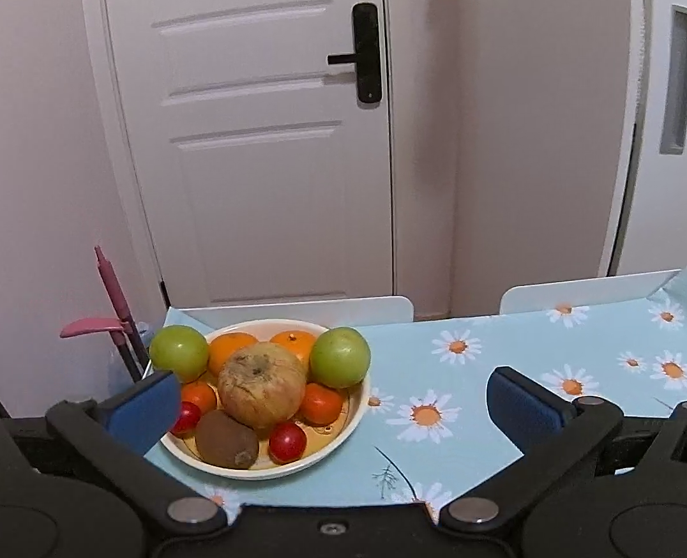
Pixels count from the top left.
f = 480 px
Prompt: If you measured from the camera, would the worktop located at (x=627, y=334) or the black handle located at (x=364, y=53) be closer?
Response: The worktop

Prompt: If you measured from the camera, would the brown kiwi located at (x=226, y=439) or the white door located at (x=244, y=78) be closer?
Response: The brown kiwi

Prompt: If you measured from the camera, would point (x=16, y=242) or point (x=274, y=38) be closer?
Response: Point (x=16, y=242)

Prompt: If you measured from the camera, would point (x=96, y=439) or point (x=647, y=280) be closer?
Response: Point (x=96, y=439)

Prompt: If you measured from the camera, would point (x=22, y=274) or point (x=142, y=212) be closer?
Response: Point (x=22, y=274)

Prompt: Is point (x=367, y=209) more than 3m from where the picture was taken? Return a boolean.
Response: False

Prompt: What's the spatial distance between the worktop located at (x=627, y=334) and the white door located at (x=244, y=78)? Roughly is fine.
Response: 1.10m

